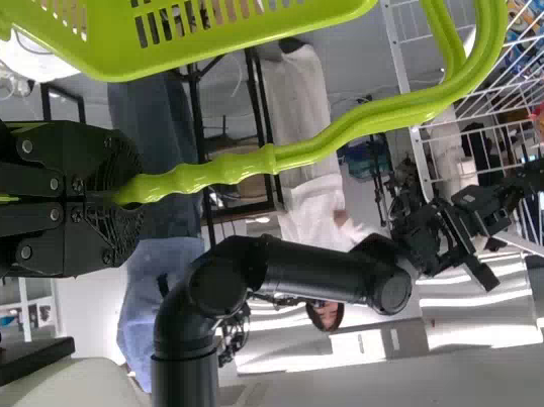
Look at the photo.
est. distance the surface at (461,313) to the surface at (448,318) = 0.4ft
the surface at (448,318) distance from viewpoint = 12.2ft
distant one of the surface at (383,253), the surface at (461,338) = the surface at (461,338)
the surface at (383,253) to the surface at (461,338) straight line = 12.0ft
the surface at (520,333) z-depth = 11.6ft
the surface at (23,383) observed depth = 0.9ft
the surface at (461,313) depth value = 12.1ft
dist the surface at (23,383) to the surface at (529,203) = 13.6ft
